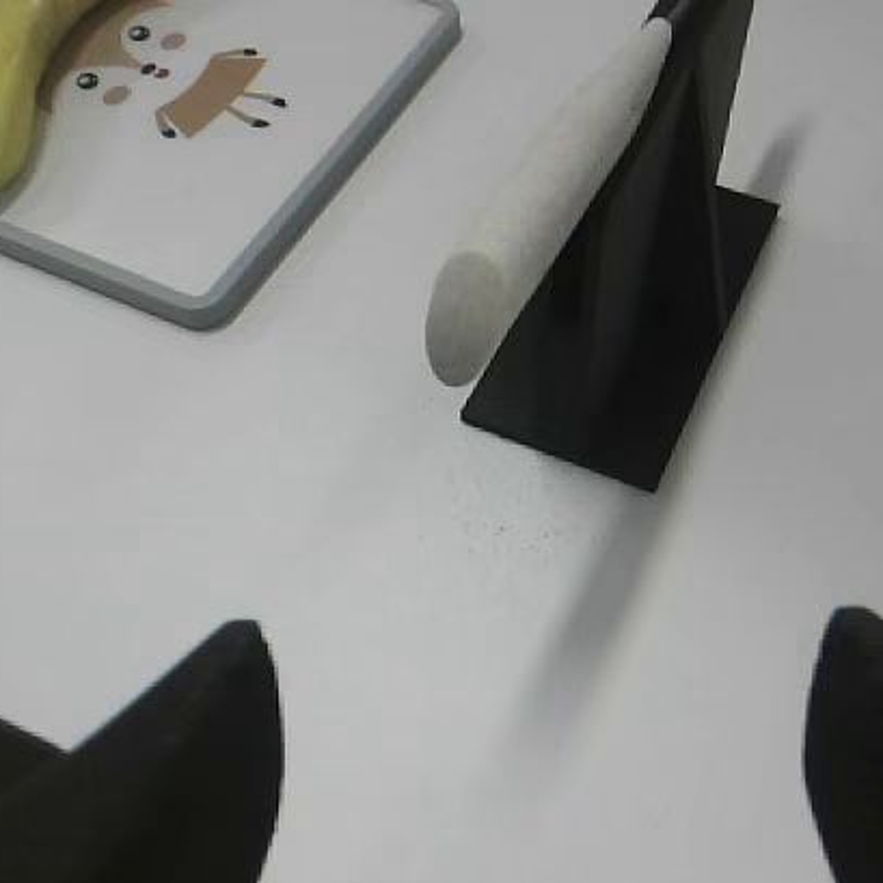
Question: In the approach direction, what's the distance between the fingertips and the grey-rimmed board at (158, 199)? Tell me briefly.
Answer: Still 35.2 centimetres.

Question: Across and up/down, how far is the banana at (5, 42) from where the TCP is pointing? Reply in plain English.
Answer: 21.7 centimetres to the left and 5.5 centimetres up to line up with the banana at (5, 42).

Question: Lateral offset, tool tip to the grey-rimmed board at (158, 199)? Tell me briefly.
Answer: Should be 15.4 centimetres to the left.

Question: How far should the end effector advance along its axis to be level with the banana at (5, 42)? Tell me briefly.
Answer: 38.2 centimetres along the approach axis.

